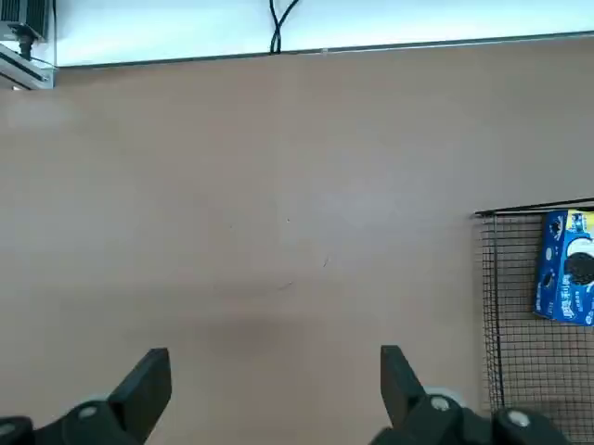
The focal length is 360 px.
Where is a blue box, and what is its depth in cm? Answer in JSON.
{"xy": [563, 298], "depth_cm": 54.8}
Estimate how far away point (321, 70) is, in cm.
64.1
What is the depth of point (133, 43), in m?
0.66
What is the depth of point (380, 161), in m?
0.63
